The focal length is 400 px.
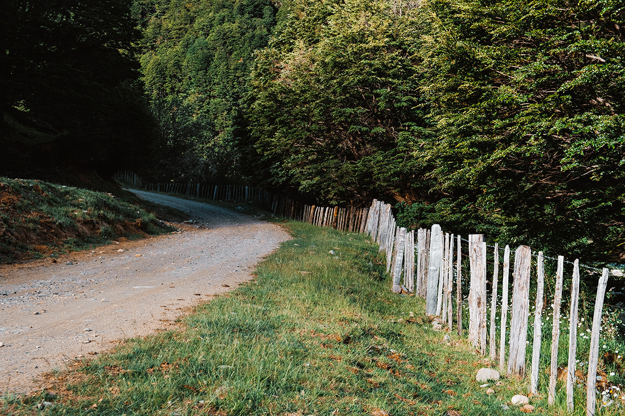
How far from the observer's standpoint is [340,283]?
8227 mm

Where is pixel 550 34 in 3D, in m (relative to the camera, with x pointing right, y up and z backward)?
(5.19, 3.79, -8.81)

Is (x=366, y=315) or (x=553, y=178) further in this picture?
(x=553, y=178)

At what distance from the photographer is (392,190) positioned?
18203 mm

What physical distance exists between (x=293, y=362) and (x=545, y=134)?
7.19m

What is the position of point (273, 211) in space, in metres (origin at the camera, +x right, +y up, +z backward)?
(-3.01, -0.26, -30.98)

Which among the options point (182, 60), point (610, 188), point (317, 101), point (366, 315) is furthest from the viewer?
point (182, 60)

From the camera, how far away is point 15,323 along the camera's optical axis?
5.02 m

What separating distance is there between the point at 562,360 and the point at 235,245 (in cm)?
1001

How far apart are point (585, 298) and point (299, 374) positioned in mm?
5876

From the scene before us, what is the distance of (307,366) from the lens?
4.07 metres

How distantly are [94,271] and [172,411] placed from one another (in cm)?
675

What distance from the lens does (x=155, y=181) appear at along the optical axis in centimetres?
4797

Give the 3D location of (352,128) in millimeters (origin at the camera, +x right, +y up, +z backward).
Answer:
(1802, 3547, -18078)

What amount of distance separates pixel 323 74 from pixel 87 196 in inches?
469

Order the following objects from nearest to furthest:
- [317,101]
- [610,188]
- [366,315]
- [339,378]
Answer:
[339,378], [366,315], [610,188], [317,101]

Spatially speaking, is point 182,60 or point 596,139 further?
point 182,60

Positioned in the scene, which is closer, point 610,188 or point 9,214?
point 610,188

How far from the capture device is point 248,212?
29.3m

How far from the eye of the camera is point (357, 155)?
2038 cm

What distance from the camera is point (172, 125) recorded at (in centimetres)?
4881

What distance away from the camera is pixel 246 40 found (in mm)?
67000

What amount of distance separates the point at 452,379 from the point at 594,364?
4.83 feet
